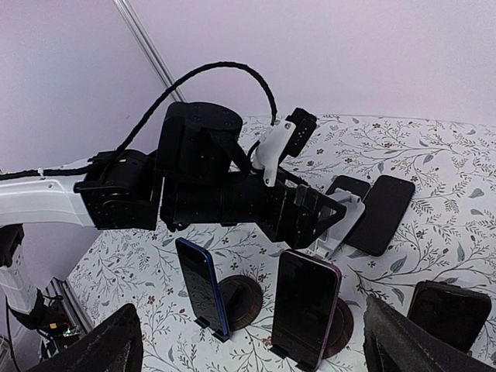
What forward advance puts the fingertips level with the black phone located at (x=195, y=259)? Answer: About 0.178 m along the axis.
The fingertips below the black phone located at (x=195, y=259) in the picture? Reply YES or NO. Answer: YES.
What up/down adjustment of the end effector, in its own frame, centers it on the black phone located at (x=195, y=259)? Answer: Shift 0.126 m down.
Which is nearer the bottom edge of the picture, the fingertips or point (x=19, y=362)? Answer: Point (x=19, y=362) is nearer the bottom of the picture than the fingertips.
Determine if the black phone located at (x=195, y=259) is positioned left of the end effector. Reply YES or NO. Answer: YES
